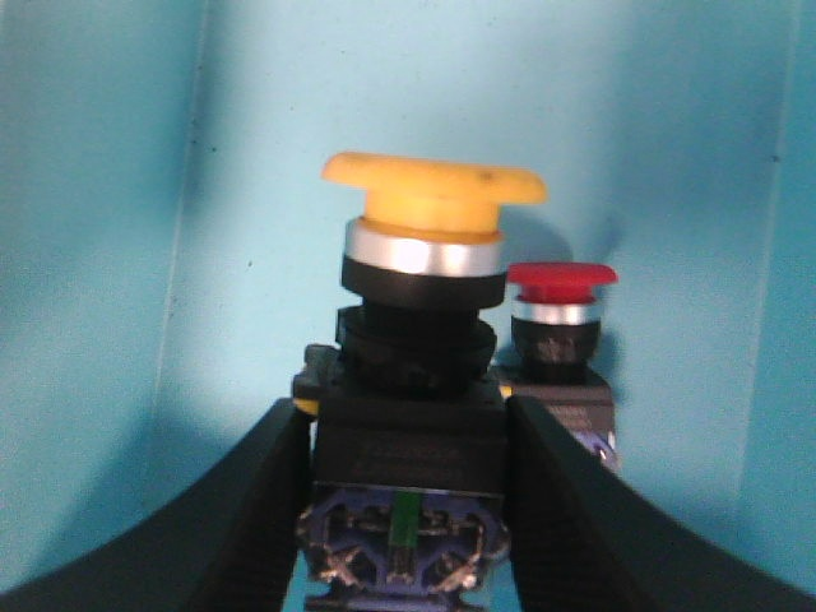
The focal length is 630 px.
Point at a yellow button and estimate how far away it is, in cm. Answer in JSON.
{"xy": [431, 196], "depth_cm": 9.8}
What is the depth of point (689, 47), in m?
0.24
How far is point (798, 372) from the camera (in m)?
0.21
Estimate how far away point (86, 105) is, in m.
0.18
